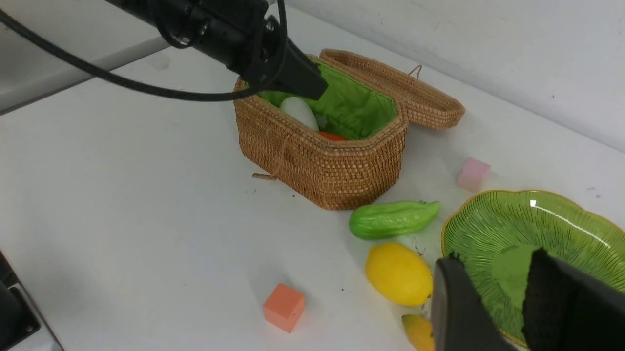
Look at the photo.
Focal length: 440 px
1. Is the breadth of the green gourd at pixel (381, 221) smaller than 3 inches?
yes
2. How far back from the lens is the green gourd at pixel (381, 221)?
599 millimetres
